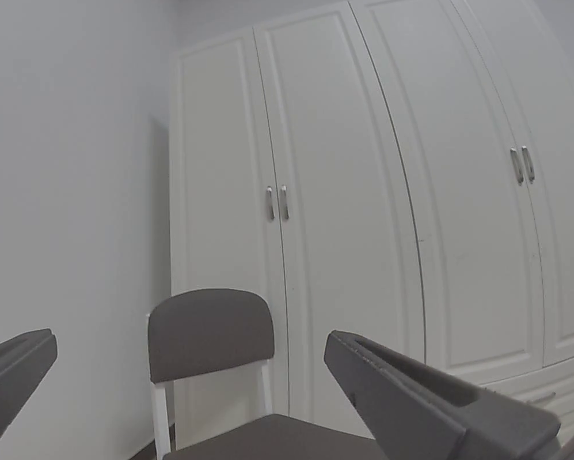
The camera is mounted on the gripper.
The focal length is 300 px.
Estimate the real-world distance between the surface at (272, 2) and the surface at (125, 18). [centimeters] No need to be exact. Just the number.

104

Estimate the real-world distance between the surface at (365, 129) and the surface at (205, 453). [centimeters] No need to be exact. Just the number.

98

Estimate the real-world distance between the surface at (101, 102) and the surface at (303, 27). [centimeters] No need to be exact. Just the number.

85

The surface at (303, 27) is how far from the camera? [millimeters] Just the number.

1015

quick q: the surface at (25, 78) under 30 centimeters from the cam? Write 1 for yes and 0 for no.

0

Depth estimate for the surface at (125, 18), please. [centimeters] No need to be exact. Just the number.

110

